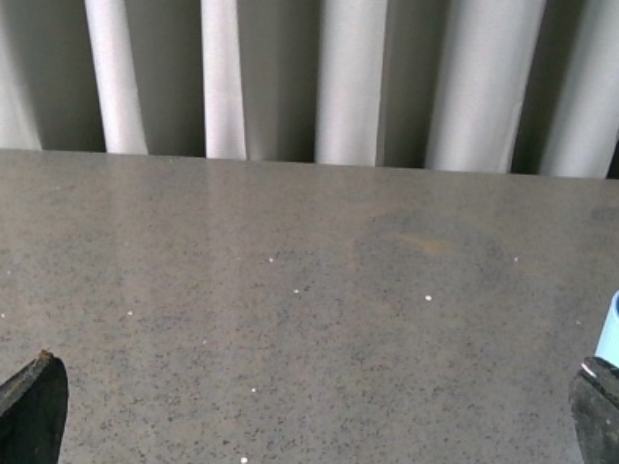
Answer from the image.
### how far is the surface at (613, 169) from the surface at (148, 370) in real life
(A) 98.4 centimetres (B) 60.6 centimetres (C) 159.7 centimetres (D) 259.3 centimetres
B

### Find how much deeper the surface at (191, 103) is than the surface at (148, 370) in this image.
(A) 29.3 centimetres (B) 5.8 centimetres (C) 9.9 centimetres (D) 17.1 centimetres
A

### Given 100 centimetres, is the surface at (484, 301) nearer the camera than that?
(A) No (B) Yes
B

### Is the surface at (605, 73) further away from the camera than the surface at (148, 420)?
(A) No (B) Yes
B

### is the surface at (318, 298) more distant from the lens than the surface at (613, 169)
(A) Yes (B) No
B

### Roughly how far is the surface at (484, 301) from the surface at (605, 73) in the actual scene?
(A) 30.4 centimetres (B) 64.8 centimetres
A

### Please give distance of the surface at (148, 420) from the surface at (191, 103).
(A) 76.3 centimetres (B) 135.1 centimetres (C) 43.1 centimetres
C

